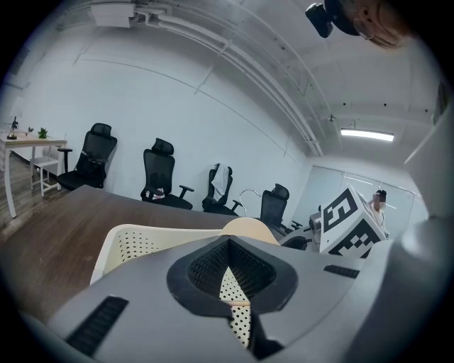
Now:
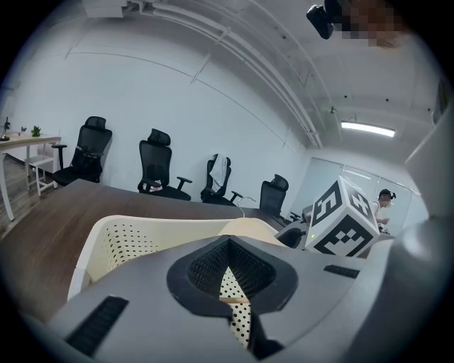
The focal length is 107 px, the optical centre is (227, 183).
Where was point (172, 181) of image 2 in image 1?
[174, 189]
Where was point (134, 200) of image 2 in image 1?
[138, 208]
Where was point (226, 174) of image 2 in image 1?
[228, 183]
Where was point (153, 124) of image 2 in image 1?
[157, 133]
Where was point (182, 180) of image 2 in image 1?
[184, 188]
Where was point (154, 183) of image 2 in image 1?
[157, 191]
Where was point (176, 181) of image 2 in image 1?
[178, 190]
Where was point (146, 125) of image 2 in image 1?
[150, 134]
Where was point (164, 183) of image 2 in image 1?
[166, 192]
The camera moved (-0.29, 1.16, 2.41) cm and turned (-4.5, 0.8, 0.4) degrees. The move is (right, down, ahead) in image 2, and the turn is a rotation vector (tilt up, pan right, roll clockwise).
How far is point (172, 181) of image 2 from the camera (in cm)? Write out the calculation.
In image 1: (174, 189)
Lens distortion: small
With the camera's turn undone = (174, 189) rotated by (4.5, -0.8, -0.4) degrees = (172, 181)
Disparity in x = 172 − 172 = 0 px, too small to triangulate
Depth ≈ 158.8 cm
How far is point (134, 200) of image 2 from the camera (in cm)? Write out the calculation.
In image 1: (138, 208)
Lens distortion: too large to triangulate
Depth ≈ 37.4 cm
